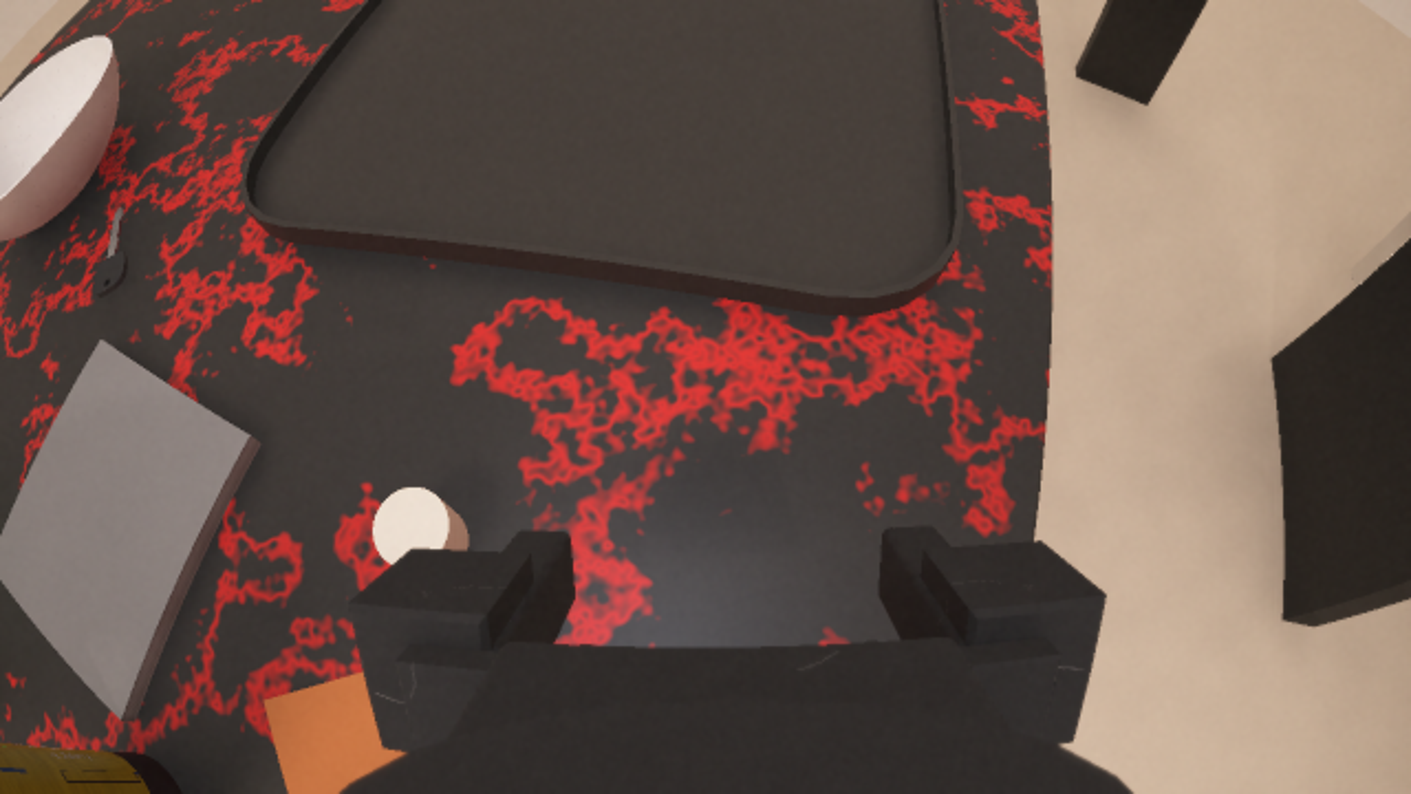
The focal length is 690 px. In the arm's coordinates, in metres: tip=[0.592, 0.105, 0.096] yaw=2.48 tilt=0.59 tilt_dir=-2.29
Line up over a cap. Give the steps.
Cap: at (417, 523)
Going straight down, the gripper lands at: (720, 597)
Offset right in the picture ≈ -0.077 m
Offset up in the picture ≈ 0.014 m
Picture right, in the arm's axes = (cos(yaw), sin(yaw)) = (cos(2.48), sin(2.48)) = (-0.789, 0.614)
Picture up, in the arm's axes = (-sin(yaw), cos(yaw)) = (-0.614, -0.789)
Move = offset right · picture right + offset up · picture up = -0.077 · (-0.789, 0.614) + 0.014 · (-0.614, -0.789) = (0.052, -0.058) m
Goal = tip + move = (0.592, 0.105) + (0.052, -0.058) = (0.644, 0.047) m
Length of the move = √(0.052² + (-0.058)²) = 0.078 m
Lined up before the move (within 0.02 m)? 0.078 ≥ 0.02, so no
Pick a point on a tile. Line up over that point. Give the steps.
Tile: at (327, 735)
Going straight down, the gripper lands at: (720, 597)
Offset right in the picture ≈ -0.106 m
Offset up in the picture ≈ -0.045 m
Picture right, in the arm's axes = (cos(yaw), sin(yaw)) = (cos(2.48), sin(2.48)) = (-0.789, 0.614)
Picture up, in the arm's axes = (-sin(yaw), cos(yaw)) = (-0.614, -0.789)
Move = offset right · picture right + offset up · picture up = -0.106 · (-0.789, 0.614) + (-0.045) · (-0.614, -0.789) = (0.111, -0.030) m
Goal = tip + move = (0.592, 0.105) + (0.111, -0.030) = (0.703, 0.075) m
Length of the move = √(0.111² + (-0.030)²) = 0.115 m
Lined up before the move (within 0.02 m)? 0.115 ≥ 0.02, so no
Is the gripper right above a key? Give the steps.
Key: at (113, 263)
Going straight down, the gripper lands at: (720, 597)
Offset right in the picture ≈ -0.262 m
Offset up in the picture ≈ 0.120 m
Picture right, in the arm's axes = (cos(yaw), sin(yaw)) = (cos(2.48), sin(2.48)) = (-0.789, 0.614)
Picture up, in the arm's axes = (-sin(yaw), cos(yaw)) = (-0.614, -0.789)
Move = offset right · picture right + offset up · picture up = -0.262 · (-0.789, 0.614) + 0.120 · (-0.614, -0.789) = (0.133, -0.256) m
Goal = tip + move = (0.592, 0.105) + (0.133, -0.256) = (0.725, -0.151) m
Length of the move = √(0.133² + (-0.256)²) = 0.288 m
Lined up (within 0.02 m)? 0.288 ≥ 0.02, so no
